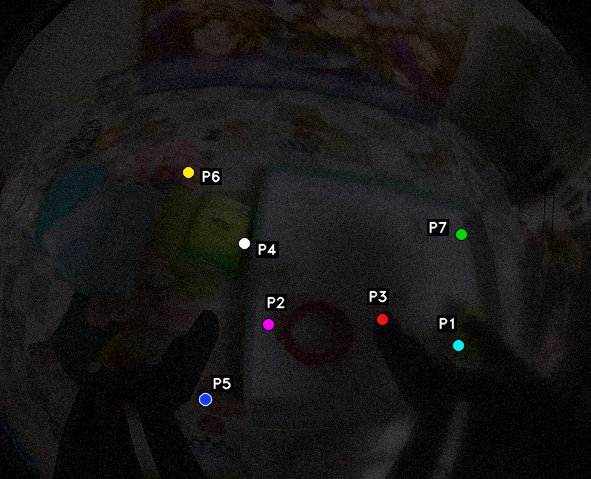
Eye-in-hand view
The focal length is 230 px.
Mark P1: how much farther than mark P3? about 2.9 inches
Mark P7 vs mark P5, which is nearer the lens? mark P5
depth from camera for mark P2 about 7.2 inches
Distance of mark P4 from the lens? about 7.4 inches
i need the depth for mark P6 about 7.0 inches
